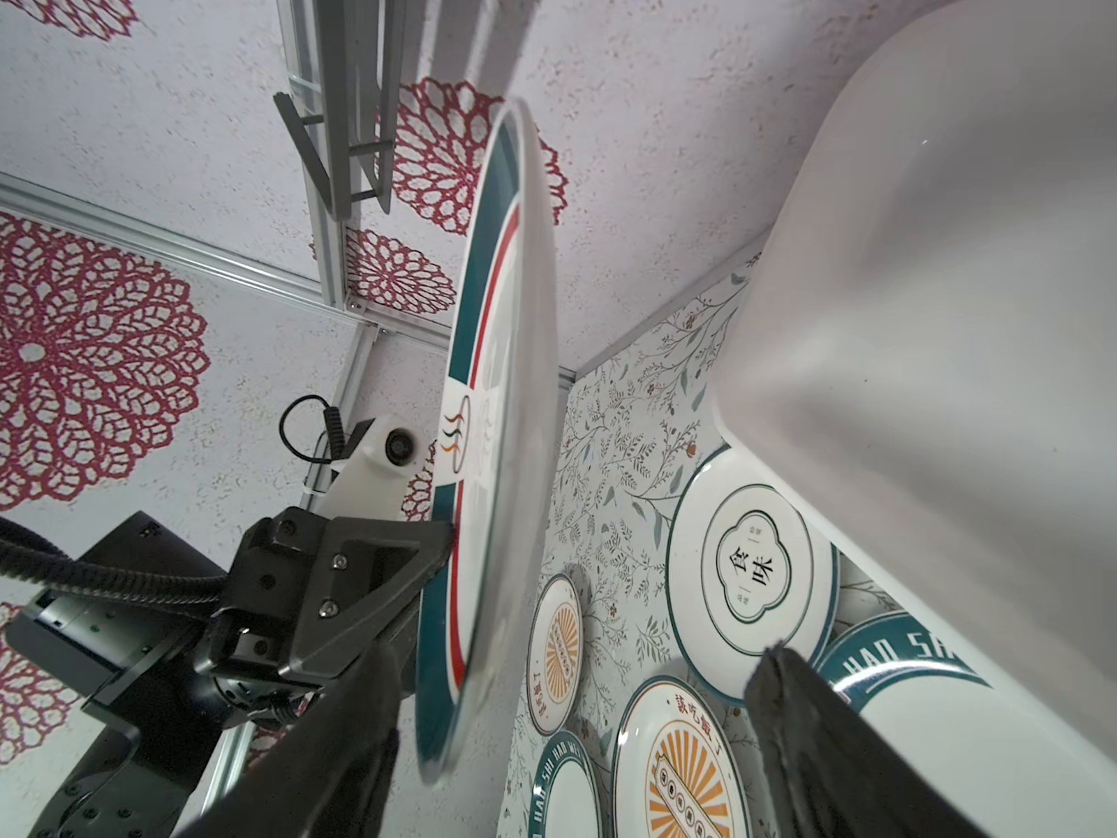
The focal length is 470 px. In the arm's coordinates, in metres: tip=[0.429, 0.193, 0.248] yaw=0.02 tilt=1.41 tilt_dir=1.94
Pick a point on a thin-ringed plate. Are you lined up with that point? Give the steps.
Thin-ringed plate: at (753, 568)
Spot straight below the gripper: (1049, 746)
Error right in the picture ≈ -0.161 m
Error up in the picture ≈ 0.131 m
Picture right, in the arm's axes = (cos(yaw), sin(yaw)) = (cos(0.02), sin(0.02)) = (1.000, 0.020)
Picture up, in the arm's axes = (-sin(yaw), cos(yaw)) = (-0.020, 1.000)
Move = error right × picture right + error up × picture up = -0.161 × (1.000, 0.020) + 0.131 × (-0.020, 1.000) = (-0.164, 0.128) m
Goal = tip + move = (0.429, 0.193) + (-0.164, 0.128) = (0.265, 0.321) m
Length of the move = √((-0.164)² + 0.128²) = 0.208 m
Lined up (within 0.02 m)? 0.208 ≥ 0.02, so no
